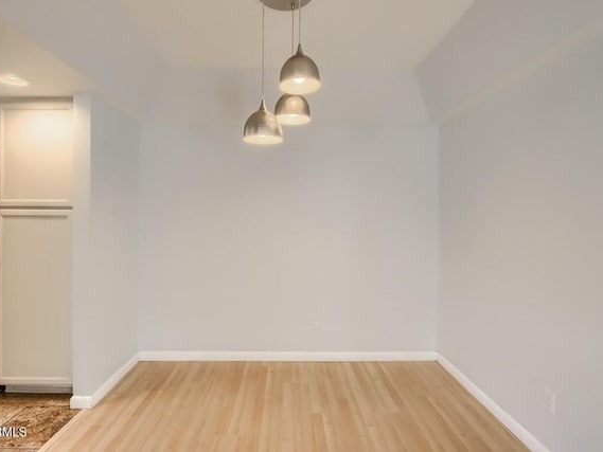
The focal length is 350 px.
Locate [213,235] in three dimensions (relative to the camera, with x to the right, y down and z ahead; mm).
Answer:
(-902, 98, 3523)

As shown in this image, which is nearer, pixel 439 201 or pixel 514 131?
pixel 514 131

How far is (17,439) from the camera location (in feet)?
7.29

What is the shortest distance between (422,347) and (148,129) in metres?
3.56

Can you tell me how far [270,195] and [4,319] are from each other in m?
2.44

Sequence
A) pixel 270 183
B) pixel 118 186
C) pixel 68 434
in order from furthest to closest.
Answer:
1. pixel 270 183
2. pixel 118 186
3. pixel 68 434

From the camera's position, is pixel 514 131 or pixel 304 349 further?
pixel 304 349

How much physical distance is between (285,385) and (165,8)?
3.00m

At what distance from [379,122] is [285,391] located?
2679mm

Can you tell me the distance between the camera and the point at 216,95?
323 centimetres

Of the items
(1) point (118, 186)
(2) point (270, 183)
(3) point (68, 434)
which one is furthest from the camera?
(2) point (270, 183)

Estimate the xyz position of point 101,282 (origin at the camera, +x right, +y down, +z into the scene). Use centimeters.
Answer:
(-160, 45, 273)

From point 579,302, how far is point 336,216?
6.85 feet

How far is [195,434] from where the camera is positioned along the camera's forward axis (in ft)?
7.55

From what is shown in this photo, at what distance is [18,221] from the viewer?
265cm

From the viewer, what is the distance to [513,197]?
243 cm

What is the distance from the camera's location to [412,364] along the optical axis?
3.50 meters

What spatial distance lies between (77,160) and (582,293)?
3336mm

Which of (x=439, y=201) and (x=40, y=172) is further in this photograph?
(x=439, y=201)

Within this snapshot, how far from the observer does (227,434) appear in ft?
7.56

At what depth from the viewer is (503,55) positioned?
7.35 feet

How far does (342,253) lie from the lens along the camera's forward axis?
11.8ft

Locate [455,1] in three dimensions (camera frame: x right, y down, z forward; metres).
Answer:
(0.96, -1.41, 2.21)
